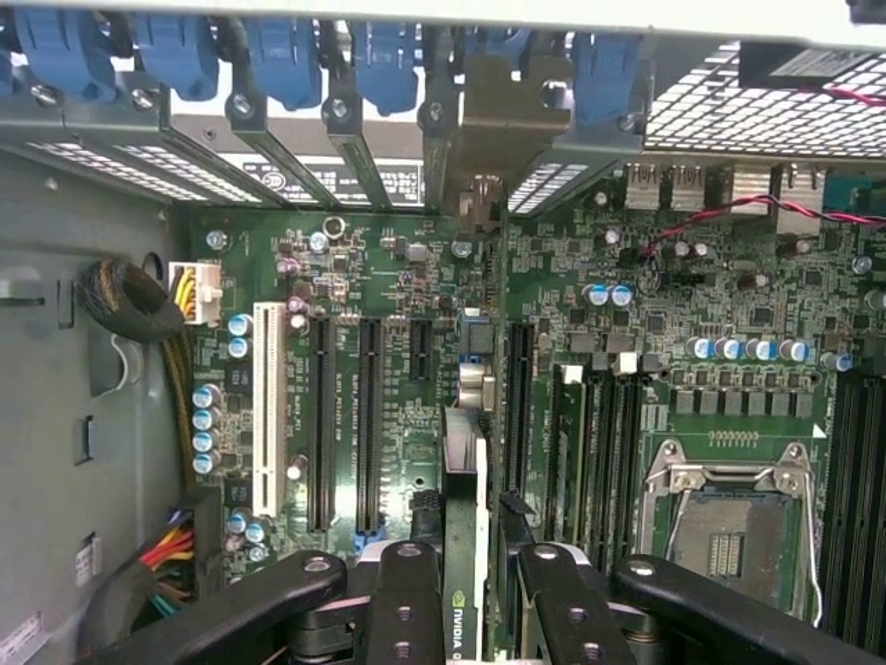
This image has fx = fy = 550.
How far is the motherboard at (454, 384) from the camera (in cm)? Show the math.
True size: about 27.3 cm
Endpoints: (196, 367), (833, 409)
Size in pixels = sqrt((833 - 196)^2 + (409 - 367)^2) = 638 px
Depth = focal length * true size / size in pixels = 550 * 27.3 / 638 = 23.5 cm
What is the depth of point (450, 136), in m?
0.118
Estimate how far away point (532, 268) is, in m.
0.227
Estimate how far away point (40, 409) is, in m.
0.150
